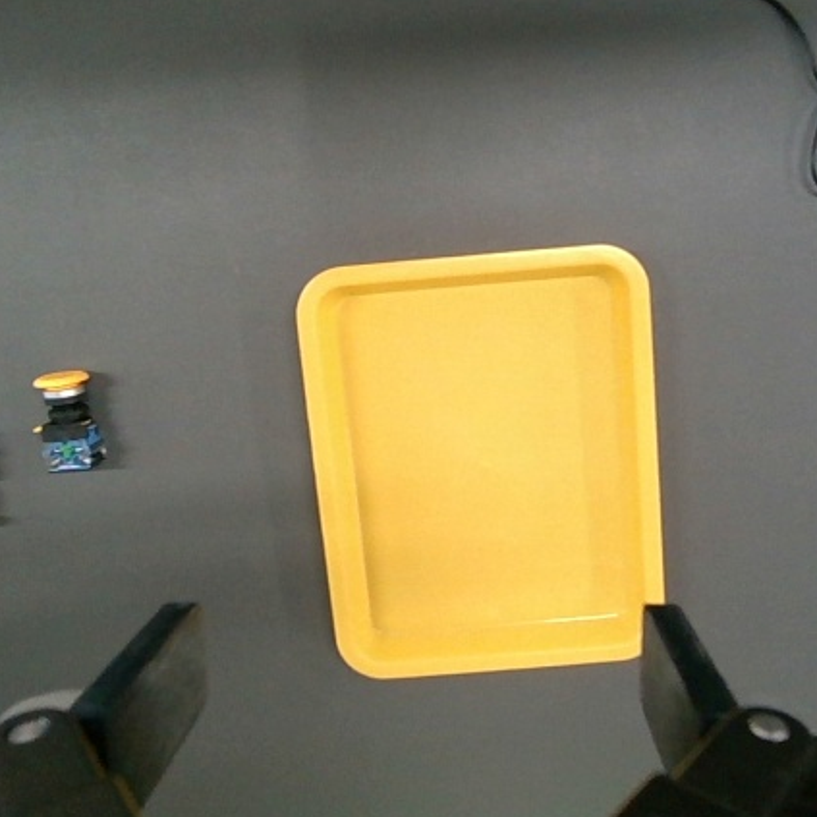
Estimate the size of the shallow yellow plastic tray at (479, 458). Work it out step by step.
Physical size ≈ 33.7 cm
Opposite edges: (469, 255), (502, 670)
Apparent size = sqrt((502 - 469)^2 + (670 - 255)^2) = 416 px
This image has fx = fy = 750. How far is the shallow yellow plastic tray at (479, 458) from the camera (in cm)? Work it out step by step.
Distance from the camera = focal length * physical size / apparent size = 750 * 33.7 / 416 = 60.8 cm
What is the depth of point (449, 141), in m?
0.574
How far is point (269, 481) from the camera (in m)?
0.616
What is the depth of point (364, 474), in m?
0.611
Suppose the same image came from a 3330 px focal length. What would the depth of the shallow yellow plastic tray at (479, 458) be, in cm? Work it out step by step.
Distance from the camera = focal length * physical size / apparent size = 3330 * 33.7 / 416 = 269.8 cm
